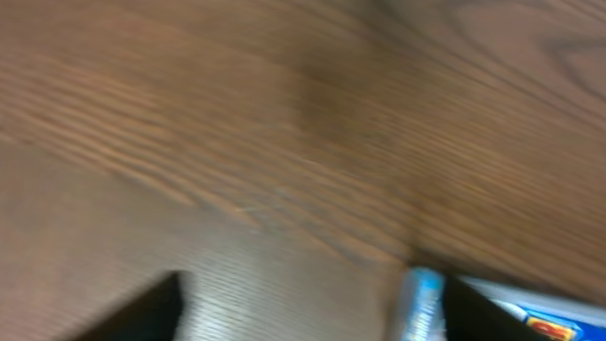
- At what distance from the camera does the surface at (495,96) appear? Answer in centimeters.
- Maybe 30.8 cm.
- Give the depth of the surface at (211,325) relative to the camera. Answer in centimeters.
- It's roughly 28.3 cm from the lens.
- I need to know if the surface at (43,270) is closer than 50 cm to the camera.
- yes
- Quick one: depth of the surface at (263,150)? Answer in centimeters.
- Somewhere near 29.4 cm.
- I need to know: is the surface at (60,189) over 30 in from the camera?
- no
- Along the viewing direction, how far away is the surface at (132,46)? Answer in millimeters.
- 294 mm or so.
